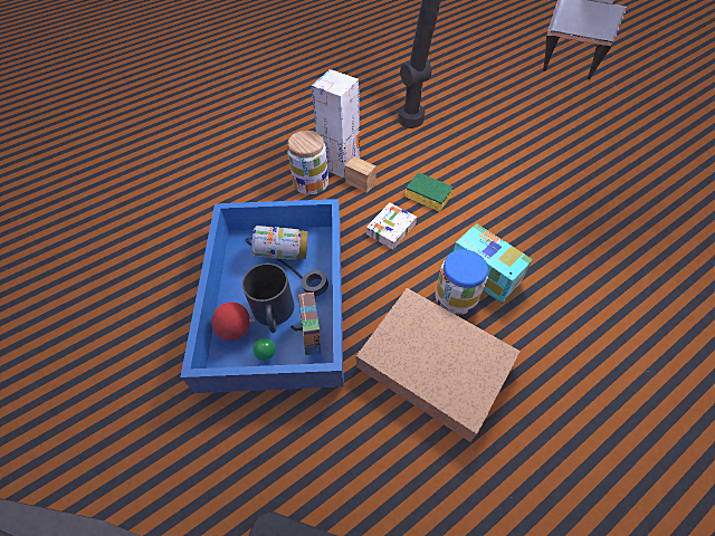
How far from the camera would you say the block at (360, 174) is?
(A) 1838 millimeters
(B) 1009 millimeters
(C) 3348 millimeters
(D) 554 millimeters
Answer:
(B)
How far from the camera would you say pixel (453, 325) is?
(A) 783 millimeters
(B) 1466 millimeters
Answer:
(A)
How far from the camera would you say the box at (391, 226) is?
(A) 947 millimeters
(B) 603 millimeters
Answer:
(A)
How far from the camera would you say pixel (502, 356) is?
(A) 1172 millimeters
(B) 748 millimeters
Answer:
(B)
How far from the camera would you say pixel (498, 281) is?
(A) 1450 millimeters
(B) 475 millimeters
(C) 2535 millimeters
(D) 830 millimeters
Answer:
(D)
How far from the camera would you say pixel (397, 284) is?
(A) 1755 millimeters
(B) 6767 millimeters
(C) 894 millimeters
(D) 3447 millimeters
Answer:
(C)
